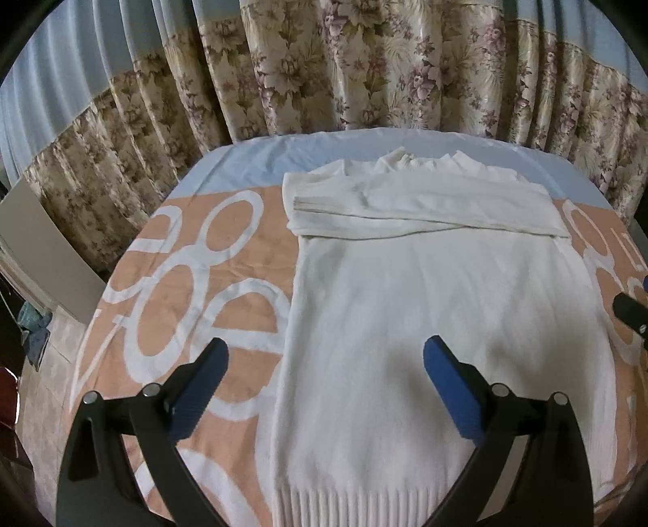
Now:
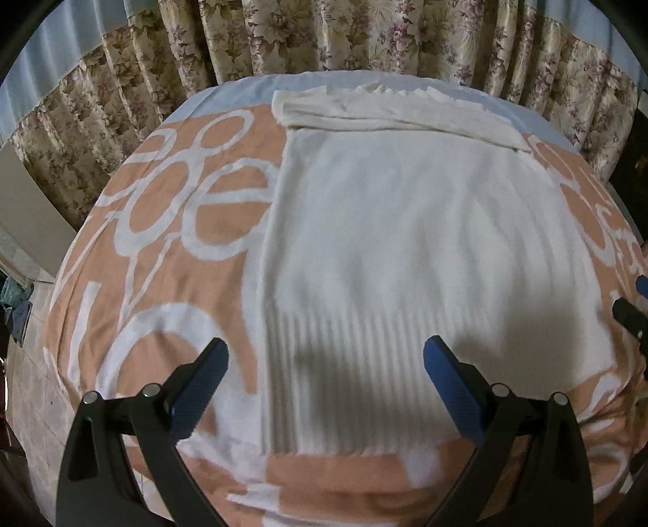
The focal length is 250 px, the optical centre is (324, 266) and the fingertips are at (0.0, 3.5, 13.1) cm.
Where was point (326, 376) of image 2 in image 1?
out of view
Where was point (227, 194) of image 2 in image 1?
[234, 333]
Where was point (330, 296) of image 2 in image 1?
[339, 477]
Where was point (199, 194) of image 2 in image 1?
[205, 325]
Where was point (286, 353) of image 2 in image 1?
[298, 523]
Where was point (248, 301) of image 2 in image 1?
[261, 469]
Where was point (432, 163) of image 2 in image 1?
[464, 287]
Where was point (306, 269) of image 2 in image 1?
[317, 451]
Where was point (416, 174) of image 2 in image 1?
[447, 308]
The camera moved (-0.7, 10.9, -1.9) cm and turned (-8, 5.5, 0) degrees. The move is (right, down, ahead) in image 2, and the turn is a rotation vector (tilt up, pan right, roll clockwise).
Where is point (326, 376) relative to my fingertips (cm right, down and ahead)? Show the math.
In image 1: out of view, so can't triangulate
Depth by eye ≈ 13.9 cm
Right of the camera ≈ 0.1 cm
Down from the camera ≈ 6.6 cm
Offset = (right, down, depth) - fingertips = (0.1, 6.6, 13.9) - (0.0, 3.5, 13.1) = (0.1, 3.1, 0.8) cm
If I closed now, would that point be between the fingertips? no
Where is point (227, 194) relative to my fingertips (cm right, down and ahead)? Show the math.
In image 1: (234, 333)
Lens distortion: too large to triangulate
Depth by eye ≈ 24.1 cm
Right of the camera ≈ -10.3 cm
Down from the camera ≈ -7.6 cm
Offset = (right, down, depth) - fingertips = (-10.3, -7.6, 24.1) - (0.0, 3.5, 13.1) = (-10.3, -11.1, 11.0) cm
If I closed now, would that point be between the fingertips? no
